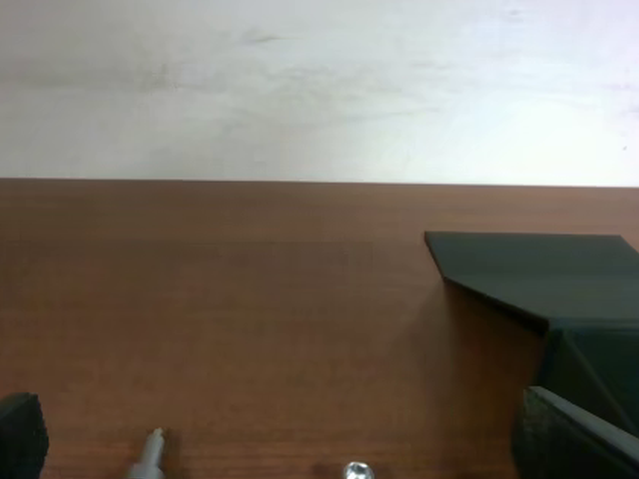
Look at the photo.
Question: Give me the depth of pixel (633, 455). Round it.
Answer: around 0.07 meters

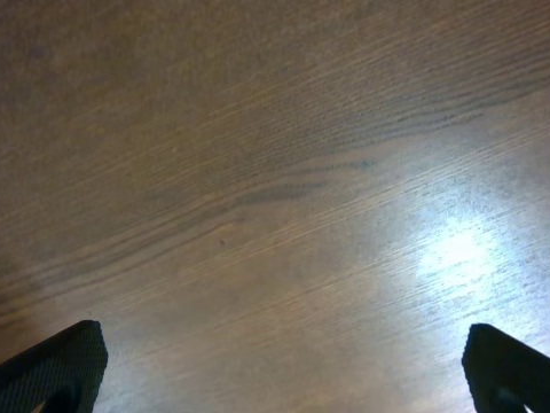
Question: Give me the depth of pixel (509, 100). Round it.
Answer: around 0.24 meters

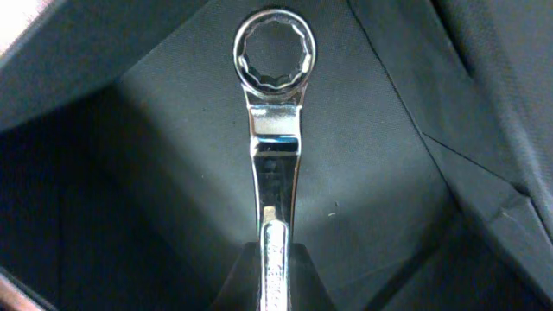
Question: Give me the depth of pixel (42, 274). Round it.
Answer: around 0.12 meters

